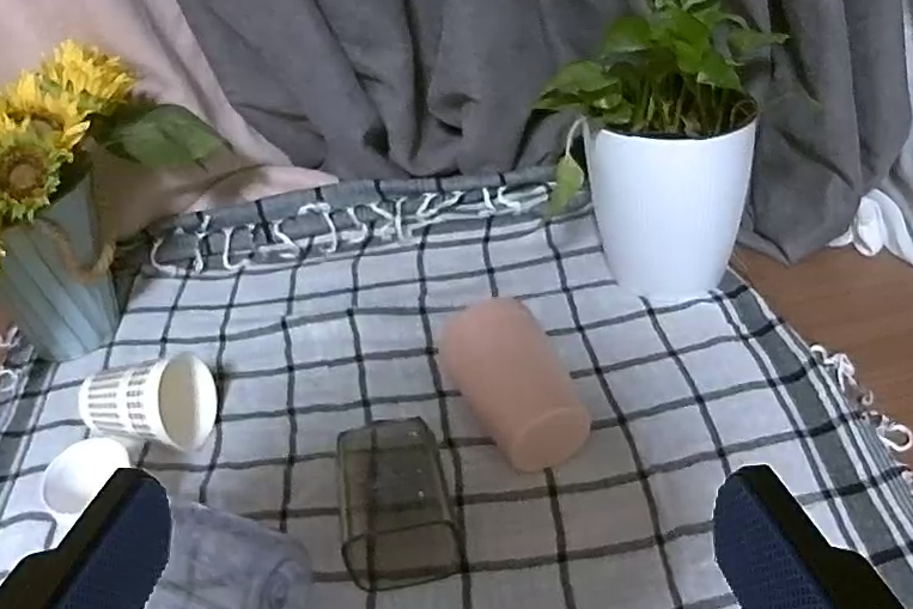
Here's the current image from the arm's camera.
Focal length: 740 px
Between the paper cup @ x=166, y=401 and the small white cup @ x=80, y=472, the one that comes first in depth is the small white cup.
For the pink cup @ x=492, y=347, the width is 2.5 inches.
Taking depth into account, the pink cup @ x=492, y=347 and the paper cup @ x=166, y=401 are 9.5 inches apart.
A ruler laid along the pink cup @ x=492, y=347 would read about 4.9 inches.
